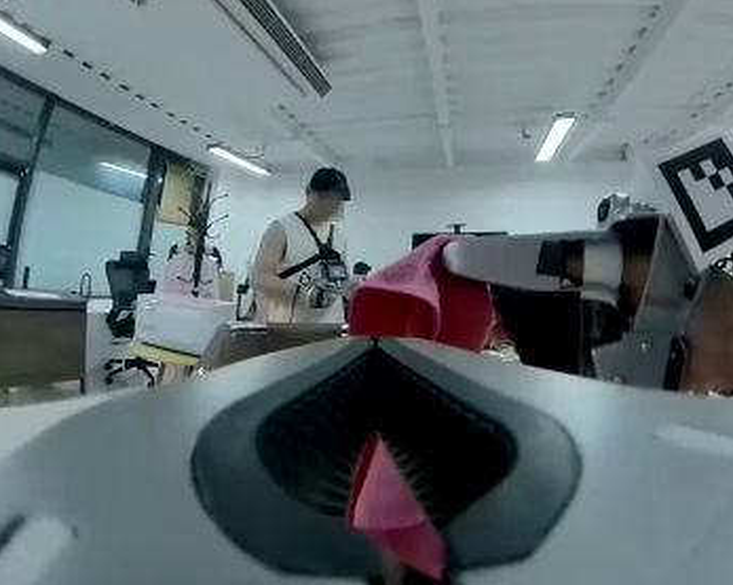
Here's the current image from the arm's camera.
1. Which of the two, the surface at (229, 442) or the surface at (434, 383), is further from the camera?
surface at (434, 383)
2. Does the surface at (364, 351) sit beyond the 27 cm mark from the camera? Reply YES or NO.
NO
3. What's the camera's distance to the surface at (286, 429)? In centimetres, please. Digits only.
8.2
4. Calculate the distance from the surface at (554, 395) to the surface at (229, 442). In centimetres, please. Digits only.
7.4
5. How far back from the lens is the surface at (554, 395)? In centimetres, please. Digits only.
7.6
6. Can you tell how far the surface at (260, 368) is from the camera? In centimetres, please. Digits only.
9.5
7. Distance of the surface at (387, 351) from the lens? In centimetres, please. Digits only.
11.2
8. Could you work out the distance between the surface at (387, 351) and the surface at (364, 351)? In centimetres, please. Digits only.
0.8
